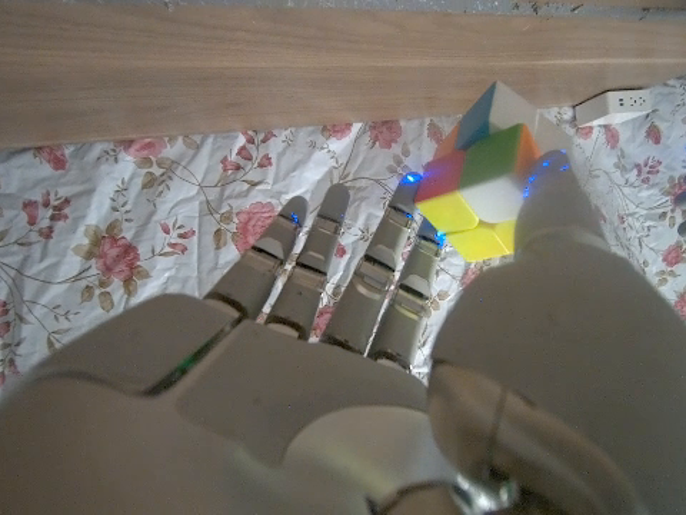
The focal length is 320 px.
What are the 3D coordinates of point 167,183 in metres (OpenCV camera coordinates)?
(-0.250, -0.097, 0.486)

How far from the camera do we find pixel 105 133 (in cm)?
44.1

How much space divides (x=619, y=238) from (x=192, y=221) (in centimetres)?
85.8

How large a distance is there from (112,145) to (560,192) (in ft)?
1.79

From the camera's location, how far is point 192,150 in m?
0.50

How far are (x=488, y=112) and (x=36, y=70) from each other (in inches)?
14.96

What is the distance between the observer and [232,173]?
509 mm

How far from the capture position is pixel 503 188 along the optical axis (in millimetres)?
115

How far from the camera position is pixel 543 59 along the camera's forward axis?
441mm

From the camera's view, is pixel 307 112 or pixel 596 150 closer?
pixel 307 112

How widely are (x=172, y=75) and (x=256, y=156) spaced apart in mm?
182

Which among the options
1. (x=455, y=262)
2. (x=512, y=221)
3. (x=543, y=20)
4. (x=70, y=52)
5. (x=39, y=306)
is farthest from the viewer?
(x=455, y=262)

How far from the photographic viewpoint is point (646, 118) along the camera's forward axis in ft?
2.22

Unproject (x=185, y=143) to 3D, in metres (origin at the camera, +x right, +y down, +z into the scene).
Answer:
(-0.229, -0.153, 0.494)

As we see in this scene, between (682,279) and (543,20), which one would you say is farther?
(682,279)

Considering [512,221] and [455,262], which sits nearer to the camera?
[512,221]

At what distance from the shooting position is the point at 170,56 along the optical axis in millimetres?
314

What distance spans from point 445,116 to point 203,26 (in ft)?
1.45

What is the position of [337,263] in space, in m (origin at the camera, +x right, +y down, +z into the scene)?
(-0.006, 0.011, 0.540)

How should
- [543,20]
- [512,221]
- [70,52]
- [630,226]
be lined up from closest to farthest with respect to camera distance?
[512,221]
[70,52]
[543,20]
[630,226]

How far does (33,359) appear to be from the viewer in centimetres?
45.7

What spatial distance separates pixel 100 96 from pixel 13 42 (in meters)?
0.09

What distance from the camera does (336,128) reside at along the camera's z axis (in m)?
0.55
